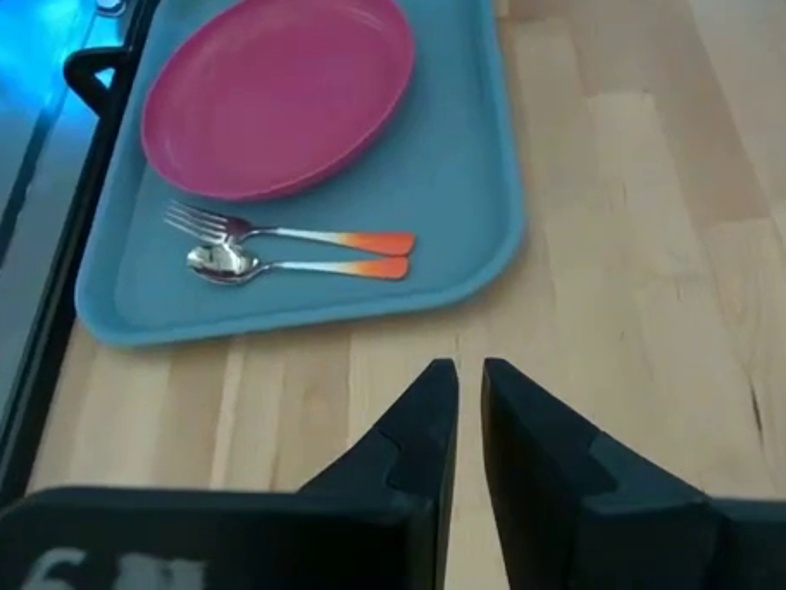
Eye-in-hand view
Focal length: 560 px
Input: Which of the blue-grey tray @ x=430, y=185 and the fork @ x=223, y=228 is closer to the fingertips of the robot arm?
Output: The blue-grey tray.
Input: Along the line the hand is pointing, how far ahead of the fingertips does the spoon @ x=223, y=263 lie? Use inches.
Output: 12.0 inches.
Input: what's the side-to-side gap from the fingers to the spoon @ x=223, y=263
Use inches.
Output: Left by 6.1 inches.
